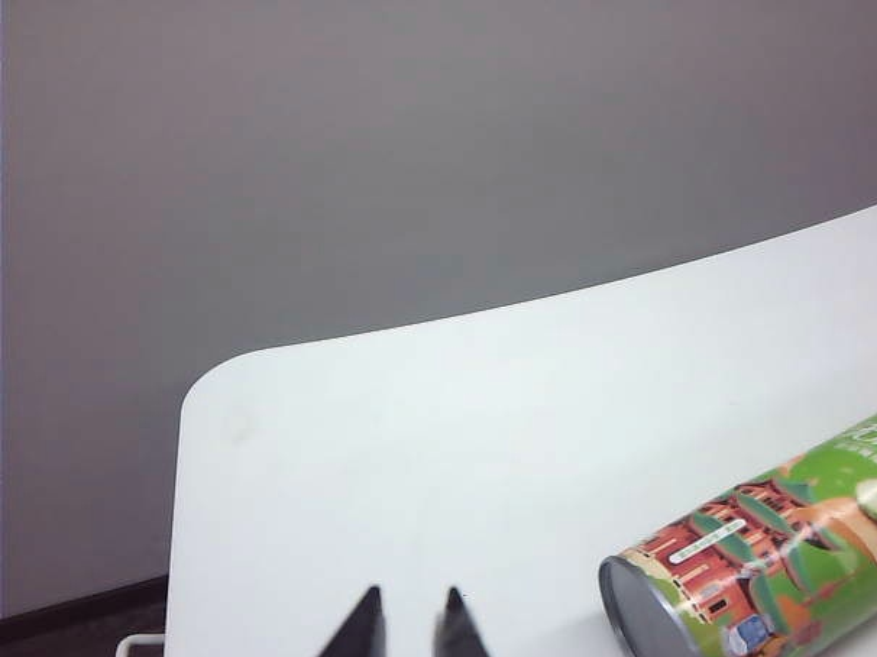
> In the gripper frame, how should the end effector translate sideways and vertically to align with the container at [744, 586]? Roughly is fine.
10 centimeters right, 10 centimeters down
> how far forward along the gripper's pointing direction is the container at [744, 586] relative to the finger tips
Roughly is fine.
10 centimeters
